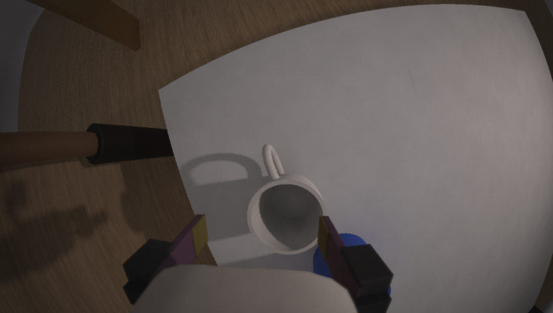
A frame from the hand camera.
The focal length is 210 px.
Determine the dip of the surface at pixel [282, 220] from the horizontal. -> about 83 deg
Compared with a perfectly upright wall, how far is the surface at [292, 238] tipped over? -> about 3 deg
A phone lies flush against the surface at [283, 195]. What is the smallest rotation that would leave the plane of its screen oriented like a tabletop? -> about 0 deg
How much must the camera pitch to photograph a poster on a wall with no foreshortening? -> about 82 deg
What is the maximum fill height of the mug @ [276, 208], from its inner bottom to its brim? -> about 9 centimeters
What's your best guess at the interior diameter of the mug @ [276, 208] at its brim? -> about 7 centimeters
